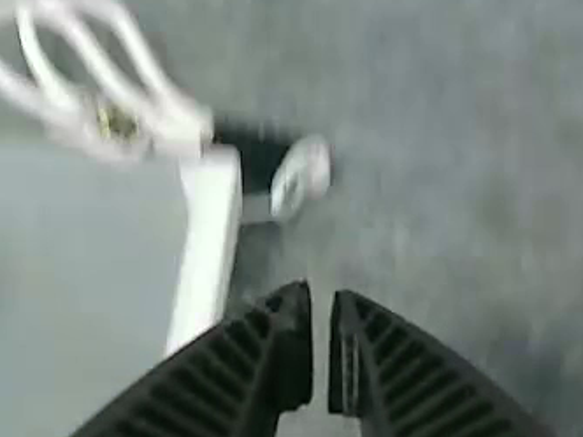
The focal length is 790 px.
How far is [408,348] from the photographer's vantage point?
11.1 cm

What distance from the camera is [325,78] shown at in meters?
0.271

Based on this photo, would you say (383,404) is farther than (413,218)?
No

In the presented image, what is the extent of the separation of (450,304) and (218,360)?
0.129 metres

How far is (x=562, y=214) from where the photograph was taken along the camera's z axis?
0.241 metres

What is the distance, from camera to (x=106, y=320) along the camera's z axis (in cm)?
23.4

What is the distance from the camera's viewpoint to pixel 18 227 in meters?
0.249

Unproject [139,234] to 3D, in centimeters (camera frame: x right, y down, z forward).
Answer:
(-4.5, 0.4, 24.6)

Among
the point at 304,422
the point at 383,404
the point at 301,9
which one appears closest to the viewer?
the point at 383,404

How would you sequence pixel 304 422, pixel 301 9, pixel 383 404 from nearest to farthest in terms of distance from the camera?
pixel 383 404
pixel 304 422
pixel 301 9

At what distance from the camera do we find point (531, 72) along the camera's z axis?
0.877 ft

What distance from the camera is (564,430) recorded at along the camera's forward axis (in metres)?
0.212

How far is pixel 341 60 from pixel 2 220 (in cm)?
11.9

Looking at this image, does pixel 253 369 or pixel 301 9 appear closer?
pixel 253 369

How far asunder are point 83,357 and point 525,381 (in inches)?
4.78

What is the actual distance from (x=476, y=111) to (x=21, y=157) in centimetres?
14.8

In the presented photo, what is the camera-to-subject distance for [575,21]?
10.93 inches

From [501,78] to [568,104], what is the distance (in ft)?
0.081

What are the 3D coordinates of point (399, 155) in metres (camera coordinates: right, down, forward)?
(0.035, -0.020, 0.254)

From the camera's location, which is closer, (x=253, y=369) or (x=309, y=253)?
(x=253, y=369)

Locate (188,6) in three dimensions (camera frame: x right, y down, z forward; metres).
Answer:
(-0.038, -0.078, 0.290)

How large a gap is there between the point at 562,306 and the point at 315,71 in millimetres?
114

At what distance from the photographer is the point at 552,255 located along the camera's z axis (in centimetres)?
23.4
